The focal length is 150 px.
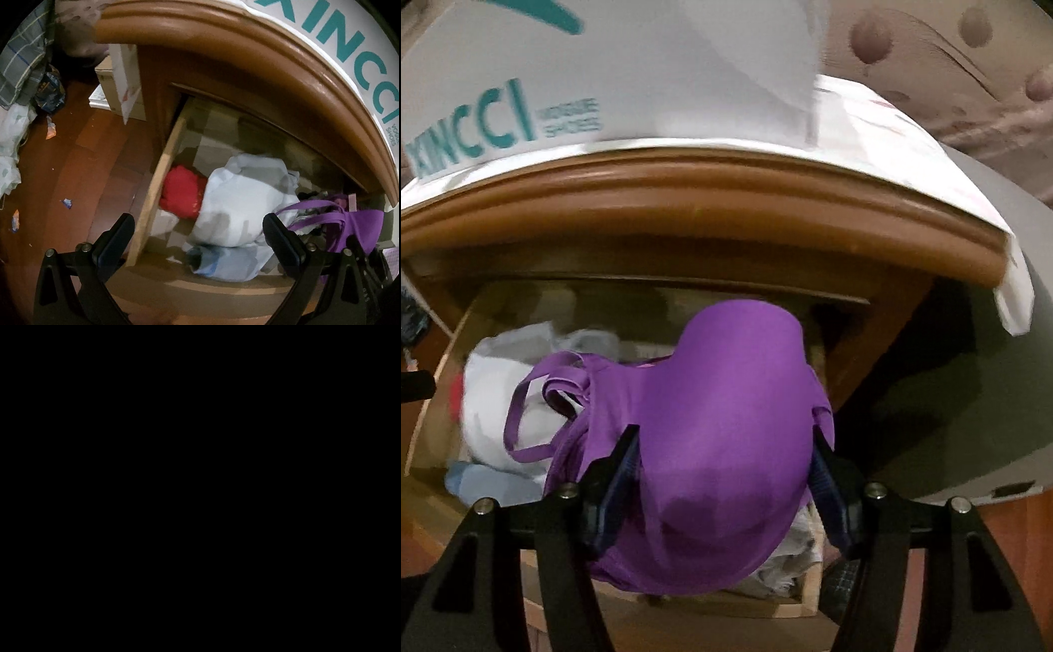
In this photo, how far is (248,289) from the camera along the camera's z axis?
14.1 centimetres

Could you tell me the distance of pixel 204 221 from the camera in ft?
0.562

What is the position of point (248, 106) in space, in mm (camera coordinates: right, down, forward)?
(44, -55, 121)

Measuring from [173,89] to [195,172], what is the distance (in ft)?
0.468

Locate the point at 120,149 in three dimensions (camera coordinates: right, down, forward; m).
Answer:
(-0.277, -0.070, 0.488)

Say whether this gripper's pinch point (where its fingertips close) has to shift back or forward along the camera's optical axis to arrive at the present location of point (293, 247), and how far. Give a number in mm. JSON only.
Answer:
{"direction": "back", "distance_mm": 68}

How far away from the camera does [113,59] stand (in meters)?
0.103

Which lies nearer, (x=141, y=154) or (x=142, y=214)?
(x=142, y=214)

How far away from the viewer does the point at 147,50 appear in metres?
0.085

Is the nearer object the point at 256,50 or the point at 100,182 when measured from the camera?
the point at 256,50

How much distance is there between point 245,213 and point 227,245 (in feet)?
0.145

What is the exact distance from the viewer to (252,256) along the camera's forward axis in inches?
6.57

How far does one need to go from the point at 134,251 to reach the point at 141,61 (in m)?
0.186

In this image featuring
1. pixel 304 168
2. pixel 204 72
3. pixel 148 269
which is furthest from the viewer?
pixel 304 168

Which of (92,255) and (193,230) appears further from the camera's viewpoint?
(193,230)

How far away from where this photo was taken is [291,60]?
2.20 inches

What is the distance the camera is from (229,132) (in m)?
0.282

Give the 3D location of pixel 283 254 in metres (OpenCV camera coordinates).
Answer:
(0.048, 0.048, 0.069)

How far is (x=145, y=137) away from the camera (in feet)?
1.709

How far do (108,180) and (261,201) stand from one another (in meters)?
0.470

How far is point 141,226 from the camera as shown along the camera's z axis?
151 millimetres

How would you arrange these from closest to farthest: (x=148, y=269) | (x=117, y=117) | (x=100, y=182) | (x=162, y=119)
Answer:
(x=148, y=269), (x=162, y=119), (x=100, y=182), (x=117, y=117)

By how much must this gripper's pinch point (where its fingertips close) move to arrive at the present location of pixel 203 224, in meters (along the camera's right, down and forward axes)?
(0.006, 0.029, 0.041)

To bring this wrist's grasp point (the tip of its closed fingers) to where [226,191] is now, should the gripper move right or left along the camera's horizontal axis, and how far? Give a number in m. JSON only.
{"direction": "right", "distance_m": 0.031}

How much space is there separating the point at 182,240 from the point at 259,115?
0.197 meters

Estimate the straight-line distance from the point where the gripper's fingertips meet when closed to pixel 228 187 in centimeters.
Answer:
5.5

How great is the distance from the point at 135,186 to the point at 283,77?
48.4 cm
